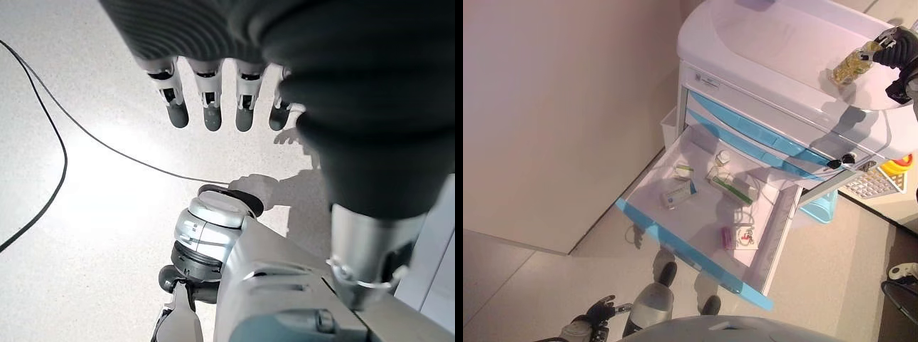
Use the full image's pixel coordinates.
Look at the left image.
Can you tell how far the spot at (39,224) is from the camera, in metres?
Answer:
About 0.547 metres
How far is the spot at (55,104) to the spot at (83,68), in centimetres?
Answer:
About 11.0 centimetres
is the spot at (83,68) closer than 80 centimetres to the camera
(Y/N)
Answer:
Y
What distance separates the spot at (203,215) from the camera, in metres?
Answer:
About 0.284 metres
